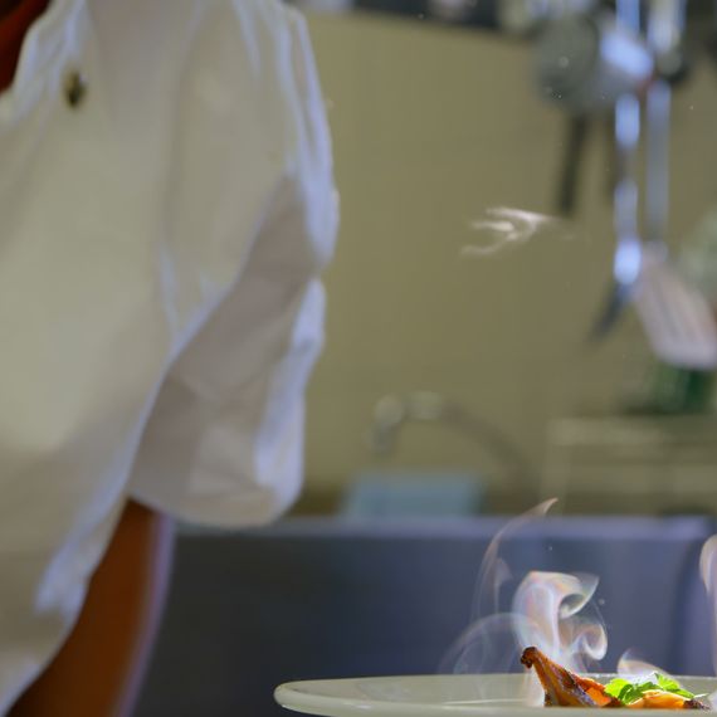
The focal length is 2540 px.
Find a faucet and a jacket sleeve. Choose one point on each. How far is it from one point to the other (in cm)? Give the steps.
Faucet: pixel (452, 419), depth ≈ 349.2 cm
Jacket sleeve: pixel (250, 344), depth ≈ 132.1 cm
Gap in the image plane ≈ 23.9 cm
Depth gap = 349.2 − 132.1 = 217.1 cm
Distance = √(gap in the image plane² + depth gap²) = √(23.9² + 217.1²) = 218.4 cm
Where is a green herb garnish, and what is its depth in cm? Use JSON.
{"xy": [643, 687], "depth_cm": 96.7}
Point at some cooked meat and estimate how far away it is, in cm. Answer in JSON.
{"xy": [594, 689], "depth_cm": 96.1}
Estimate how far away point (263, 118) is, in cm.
127.9
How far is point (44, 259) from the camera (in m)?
1.207
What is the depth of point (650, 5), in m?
2.400
